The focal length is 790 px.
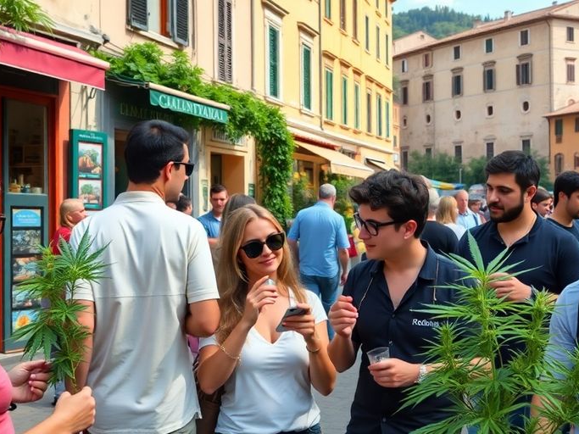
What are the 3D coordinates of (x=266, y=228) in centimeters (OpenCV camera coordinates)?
(-10, 5, 347)

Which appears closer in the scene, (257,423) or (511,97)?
(257,423)

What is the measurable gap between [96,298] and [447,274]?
138 cm

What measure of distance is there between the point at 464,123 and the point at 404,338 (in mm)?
74174

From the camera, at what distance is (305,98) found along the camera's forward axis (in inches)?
840

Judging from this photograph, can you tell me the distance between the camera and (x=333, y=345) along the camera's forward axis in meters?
3.15

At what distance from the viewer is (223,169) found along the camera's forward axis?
16869 millimetres

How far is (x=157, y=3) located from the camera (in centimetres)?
1347

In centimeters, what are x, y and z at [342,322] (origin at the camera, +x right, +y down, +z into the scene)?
(20, 39, 293)

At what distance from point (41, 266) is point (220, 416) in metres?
1.05

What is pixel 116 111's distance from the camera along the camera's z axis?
11967 millimetres

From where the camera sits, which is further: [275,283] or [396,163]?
[396,163]

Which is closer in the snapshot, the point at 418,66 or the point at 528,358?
the point at 528,358

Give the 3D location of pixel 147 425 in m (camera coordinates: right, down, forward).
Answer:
(-0.56, 0.82, 3.11)

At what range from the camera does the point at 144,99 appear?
12.4 metres

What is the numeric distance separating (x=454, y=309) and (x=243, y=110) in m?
13.0

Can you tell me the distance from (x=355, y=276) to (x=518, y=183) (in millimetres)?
1526

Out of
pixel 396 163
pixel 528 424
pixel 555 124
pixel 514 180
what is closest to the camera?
pixel 528 424

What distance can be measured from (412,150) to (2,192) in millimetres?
71609

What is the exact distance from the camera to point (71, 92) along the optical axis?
1083cm

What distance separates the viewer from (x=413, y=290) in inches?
120

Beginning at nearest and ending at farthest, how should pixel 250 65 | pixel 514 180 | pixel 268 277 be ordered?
pixel 268 277
pixel 514 180
pixel 250 65

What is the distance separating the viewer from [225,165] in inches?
663
